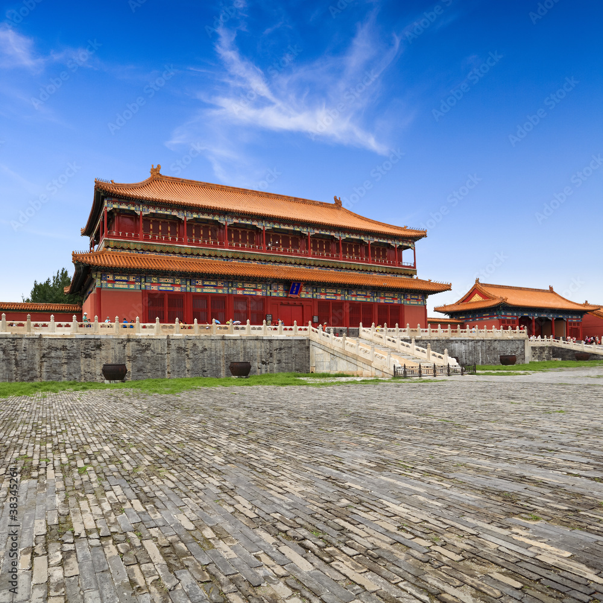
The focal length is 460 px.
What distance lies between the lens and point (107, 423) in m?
9.42

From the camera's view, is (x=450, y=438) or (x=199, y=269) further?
(x=199, y=269)

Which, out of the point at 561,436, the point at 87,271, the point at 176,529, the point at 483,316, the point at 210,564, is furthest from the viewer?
the point at 483,316

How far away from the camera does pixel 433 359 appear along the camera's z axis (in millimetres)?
23438

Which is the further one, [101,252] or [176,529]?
[101,252]

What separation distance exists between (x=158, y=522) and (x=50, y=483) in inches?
80.4

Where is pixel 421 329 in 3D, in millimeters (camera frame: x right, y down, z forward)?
(7848, 1838, 30328)

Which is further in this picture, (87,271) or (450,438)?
(87,271)

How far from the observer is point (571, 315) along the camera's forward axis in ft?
155

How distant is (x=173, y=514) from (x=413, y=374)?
58.1ft

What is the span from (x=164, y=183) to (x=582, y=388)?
2827cm

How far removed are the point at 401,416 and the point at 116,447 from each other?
5.54 meters

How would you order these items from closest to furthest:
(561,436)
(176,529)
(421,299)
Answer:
(176,529), (561,436), (421,299)

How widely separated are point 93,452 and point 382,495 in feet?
14.6

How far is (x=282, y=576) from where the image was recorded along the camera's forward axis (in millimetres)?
3141

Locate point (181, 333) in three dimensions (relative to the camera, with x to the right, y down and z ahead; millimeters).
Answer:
(-6079, 1600, 23375)

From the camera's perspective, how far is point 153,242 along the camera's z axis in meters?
28.7

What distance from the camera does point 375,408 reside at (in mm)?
10906

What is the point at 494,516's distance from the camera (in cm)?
408

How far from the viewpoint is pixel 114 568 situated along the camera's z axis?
130 inches

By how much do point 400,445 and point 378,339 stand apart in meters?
20.2

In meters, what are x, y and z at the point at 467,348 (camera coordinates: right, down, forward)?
(11.66, 3.29, 32.59)

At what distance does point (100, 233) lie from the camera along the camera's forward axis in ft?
100
